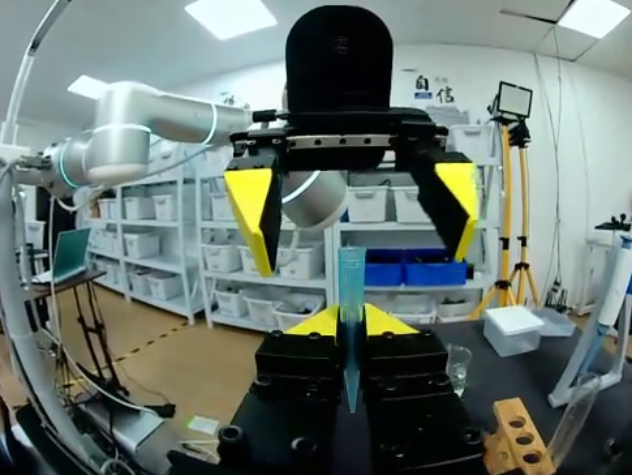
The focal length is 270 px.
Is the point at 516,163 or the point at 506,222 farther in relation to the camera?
the point at 516,163

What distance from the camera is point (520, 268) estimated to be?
5.193ft

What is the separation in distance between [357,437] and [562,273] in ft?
8.838

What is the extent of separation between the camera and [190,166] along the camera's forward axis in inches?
93.11

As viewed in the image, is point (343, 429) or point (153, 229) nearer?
point (343, 429)

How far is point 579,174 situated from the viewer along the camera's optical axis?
165.8 cm

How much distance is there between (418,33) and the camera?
183.4 centimetres

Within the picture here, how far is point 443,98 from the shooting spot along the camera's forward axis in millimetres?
2008

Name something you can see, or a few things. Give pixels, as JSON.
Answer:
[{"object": "clear test tube", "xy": [351, 295]}]

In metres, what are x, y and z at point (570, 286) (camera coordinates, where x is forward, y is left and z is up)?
(1.784, -2.410, -0.578)

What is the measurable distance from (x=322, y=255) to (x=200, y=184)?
3.967ft

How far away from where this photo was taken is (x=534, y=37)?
1.377m

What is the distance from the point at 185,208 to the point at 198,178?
1.400 ft

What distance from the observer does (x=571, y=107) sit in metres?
1.584

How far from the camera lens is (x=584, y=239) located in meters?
1.699

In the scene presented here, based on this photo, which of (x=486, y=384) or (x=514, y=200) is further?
(x=514, y=200)

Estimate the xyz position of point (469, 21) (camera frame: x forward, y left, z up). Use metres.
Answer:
(1.492, -1.235, 1.791)

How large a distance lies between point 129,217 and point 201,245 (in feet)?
3.903
